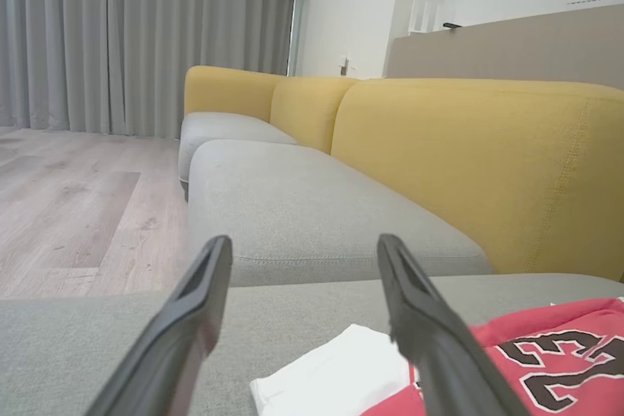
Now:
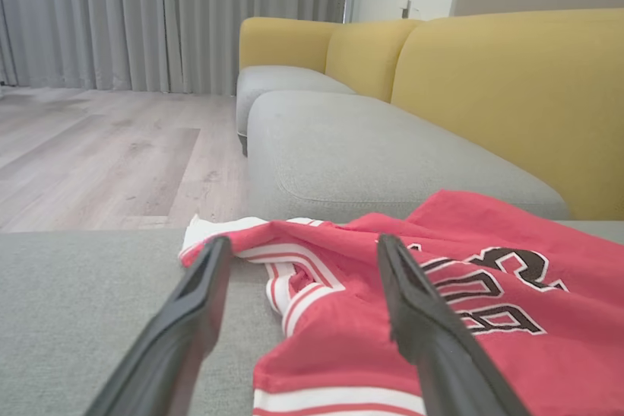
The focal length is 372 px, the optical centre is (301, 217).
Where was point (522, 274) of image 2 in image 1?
hidden
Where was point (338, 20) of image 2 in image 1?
[282, 72]
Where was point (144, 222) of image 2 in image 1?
[72, 275]
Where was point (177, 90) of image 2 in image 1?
[118, 131]
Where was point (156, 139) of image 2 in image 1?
[92, 183]
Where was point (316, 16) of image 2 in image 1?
[261, 65]
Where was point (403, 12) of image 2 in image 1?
[342, 70]
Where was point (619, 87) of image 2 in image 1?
[525, 151]
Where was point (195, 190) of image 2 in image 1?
[132, 239]
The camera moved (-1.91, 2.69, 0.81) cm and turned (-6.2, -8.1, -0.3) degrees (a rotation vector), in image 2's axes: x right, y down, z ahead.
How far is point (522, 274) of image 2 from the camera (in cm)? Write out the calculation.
Same point in image 1: hidden, so can't triangulate
Depth: about 29.6 cm
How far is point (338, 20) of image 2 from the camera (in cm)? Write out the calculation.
Same point in image 1: (282, 72)
Lens distortion: small
Corrected for the turn = (282, 72) rotated by (6.2, 8.1, 0.3) degrees = (336, 23)
Disparity in y = 23 - 20 = 3 px, too small to triangulate
Depth: about 329.7 cm
